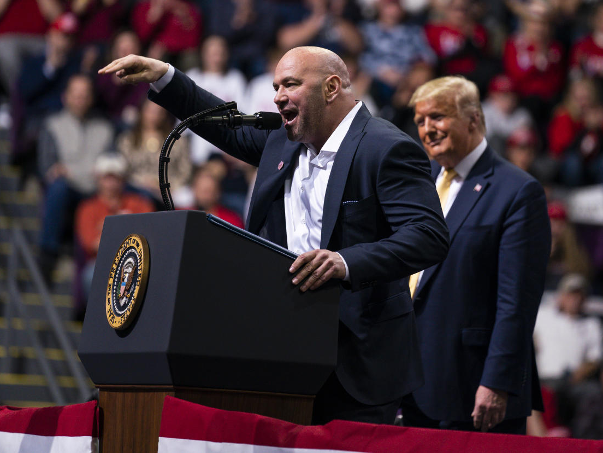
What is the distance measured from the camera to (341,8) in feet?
60.2

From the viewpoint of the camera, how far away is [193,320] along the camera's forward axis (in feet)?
13.8

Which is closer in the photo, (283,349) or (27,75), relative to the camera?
(283,349)

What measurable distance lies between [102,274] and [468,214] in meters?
2.15

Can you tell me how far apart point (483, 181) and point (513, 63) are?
12.2m

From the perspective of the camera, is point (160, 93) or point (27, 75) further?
point (27, 75)

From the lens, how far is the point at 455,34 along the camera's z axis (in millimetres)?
18305

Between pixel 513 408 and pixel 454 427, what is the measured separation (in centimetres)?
23

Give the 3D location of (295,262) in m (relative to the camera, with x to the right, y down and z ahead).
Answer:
(-0.01, 0.09, 4.47)

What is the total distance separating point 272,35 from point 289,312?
1344 centimetres

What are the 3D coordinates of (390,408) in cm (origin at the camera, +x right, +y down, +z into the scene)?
(25, 50, 514)

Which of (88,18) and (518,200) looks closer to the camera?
(518,200)

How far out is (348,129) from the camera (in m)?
5.38

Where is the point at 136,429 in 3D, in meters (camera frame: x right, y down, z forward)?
(-0.39, 0.48, 4.44)

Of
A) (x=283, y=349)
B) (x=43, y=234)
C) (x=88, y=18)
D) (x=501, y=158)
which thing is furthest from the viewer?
(x=88, y=18)

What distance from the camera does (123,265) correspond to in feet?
15.1

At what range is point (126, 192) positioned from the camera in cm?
1400

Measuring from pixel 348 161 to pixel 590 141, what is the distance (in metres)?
12.6

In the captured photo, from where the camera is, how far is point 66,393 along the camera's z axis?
12805 millimetres

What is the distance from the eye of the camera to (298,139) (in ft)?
17.4

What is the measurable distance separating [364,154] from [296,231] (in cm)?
37

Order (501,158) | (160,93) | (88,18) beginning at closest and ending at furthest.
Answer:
1. (160,93)
2. (501,158)
3. (88,18)

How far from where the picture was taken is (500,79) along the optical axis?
17.7 meters
